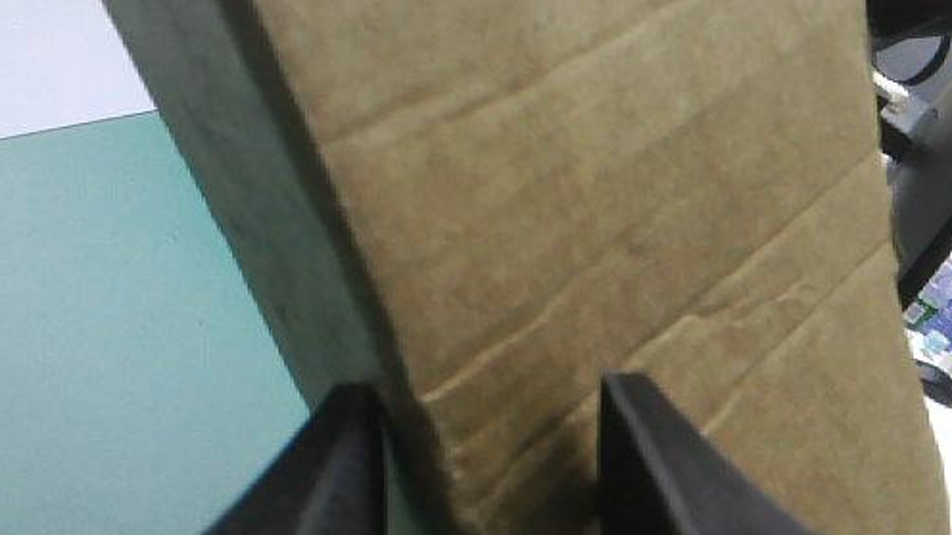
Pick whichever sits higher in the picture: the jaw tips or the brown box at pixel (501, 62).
The brown box at pixel (501, 62) is higher in the picture.
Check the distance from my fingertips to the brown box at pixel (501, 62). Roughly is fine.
Around 5 cm to the brown box at pixel (501, 62).
